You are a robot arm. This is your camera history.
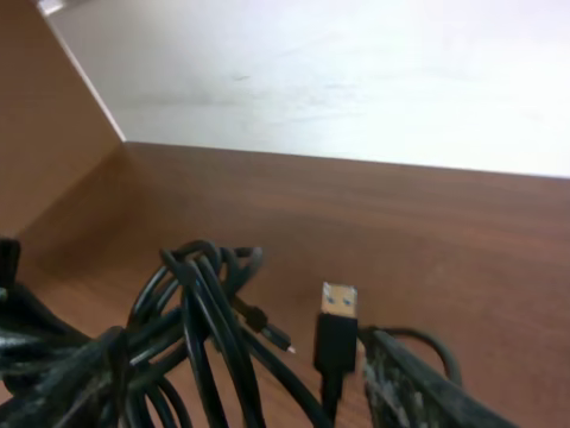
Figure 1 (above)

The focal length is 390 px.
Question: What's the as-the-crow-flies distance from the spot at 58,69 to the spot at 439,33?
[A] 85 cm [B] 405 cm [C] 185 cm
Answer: A

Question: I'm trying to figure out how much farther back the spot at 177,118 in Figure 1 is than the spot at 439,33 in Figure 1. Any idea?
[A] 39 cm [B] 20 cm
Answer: A

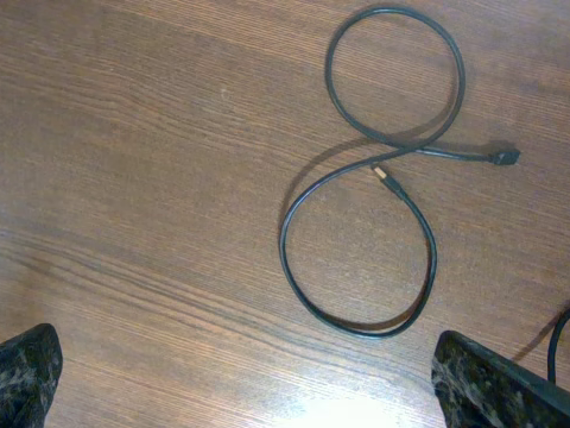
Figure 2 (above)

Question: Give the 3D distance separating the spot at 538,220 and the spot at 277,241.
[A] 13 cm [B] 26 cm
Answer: B

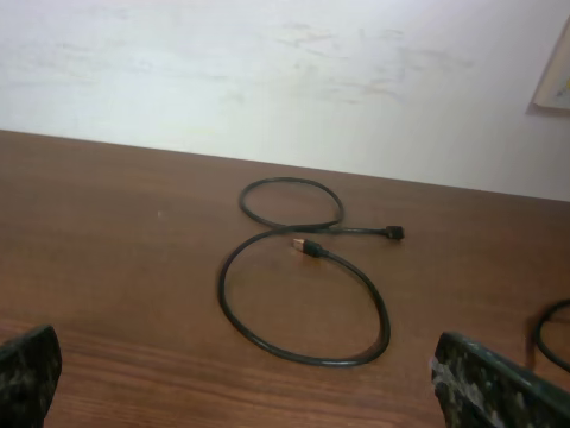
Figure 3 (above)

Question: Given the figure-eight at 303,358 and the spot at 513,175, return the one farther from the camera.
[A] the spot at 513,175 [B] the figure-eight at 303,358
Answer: A

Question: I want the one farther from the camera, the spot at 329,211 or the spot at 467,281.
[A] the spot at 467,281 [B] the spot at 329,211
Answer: B

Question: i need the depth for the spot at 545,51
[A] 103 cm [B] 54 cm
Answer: B

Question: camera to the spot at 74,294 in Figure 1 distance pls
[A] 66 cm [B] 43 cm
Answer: A

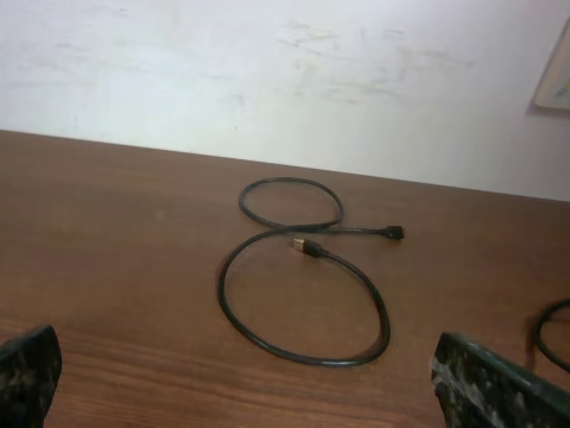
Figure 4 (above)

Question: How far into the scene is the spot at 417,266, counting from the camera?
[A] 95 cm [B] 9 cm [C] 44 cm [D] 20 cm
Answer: C

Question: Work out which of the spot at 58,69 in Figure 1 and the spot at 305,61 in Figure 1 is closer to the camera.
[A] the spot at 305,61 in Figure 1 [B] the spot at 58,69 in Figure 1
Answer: A

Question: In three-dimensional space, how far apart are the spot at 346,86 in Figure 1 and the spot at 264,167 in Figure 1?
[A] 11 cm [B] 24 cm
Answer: B

